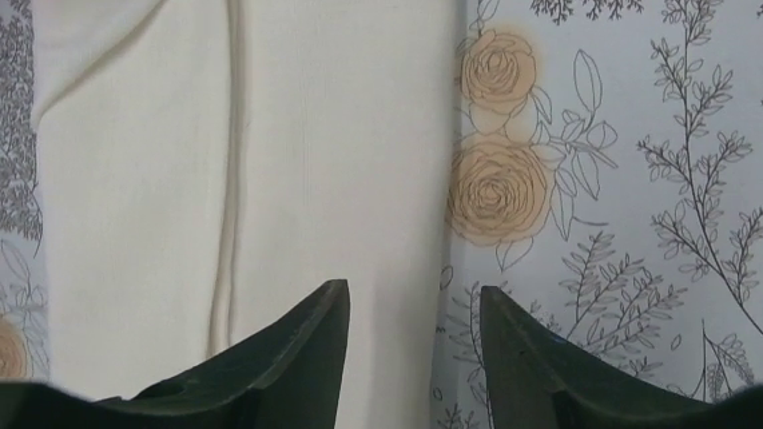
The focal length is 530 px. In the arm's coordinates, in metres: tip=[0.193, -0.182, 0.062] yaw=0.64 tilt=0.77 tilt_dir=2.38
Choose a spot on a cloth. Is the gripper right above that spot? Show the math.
Cloth: at (658, 119)
Going straight down, the gripper lands at: (434, 265)
Gap right in the picture ≈ 0.076 m
Gap up in the picture ≈ 0.052 m
Picture right, in the arm's axes = (cos(yaw), sin(yaw)) = (cos(0.64), sin(0.64)) = (0.802, 0.597)
Picture up, in the arm's axes = (-sin(yaw), cos(yaw)) = (-0.597, 0.802)
Move = gap right · picture right + gap up · picture up = 0.076 · (0.802, 0.597) + 0.052 · (-0.597, 0.802) = (0.030, 0.087) m
New position = tip + move = (0.193, -0.182) + (0.030, 0.087) = (0.223, -0.095) m
Length of the move = √(0.030² + 0.087²) = 0.092 m
Lined up (within 0.02 m)? 0.092 ≥ 0.02, so no
